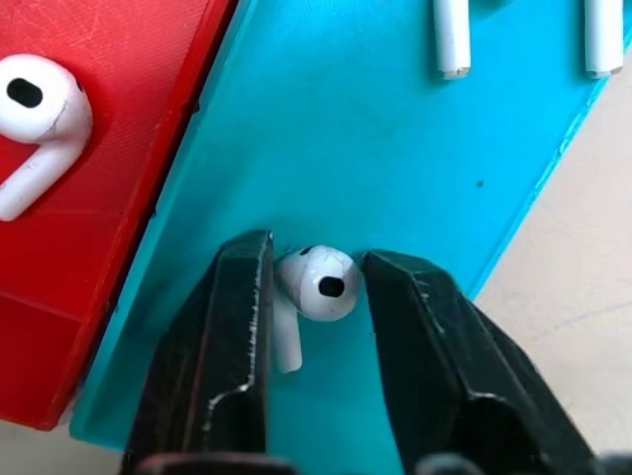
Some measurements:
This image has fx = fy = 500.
Using depth, how far is the tray at pixel (394, 155) from point (287, 271) in cm?
Answer: approximately 3 cm
Let me know the depth of the tray at pixel (394, 155). Measure in cm.
Answer: approximately 10 cm
Could you tell me how far apart point (533, 258) and point (486, 130) really are in cm?
Answer: approximately 3 cm
